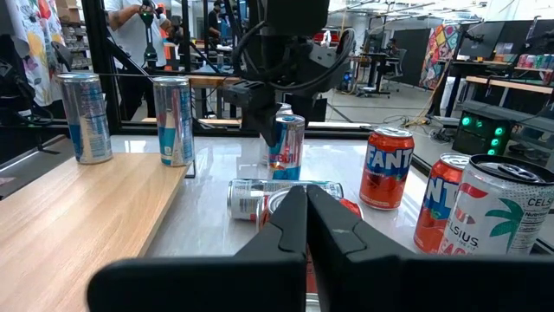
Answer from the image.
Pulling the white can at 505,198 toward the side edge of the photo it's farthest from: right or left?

Left

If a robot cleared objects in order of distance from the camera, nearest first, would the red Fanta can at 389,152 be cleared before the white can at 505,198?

No

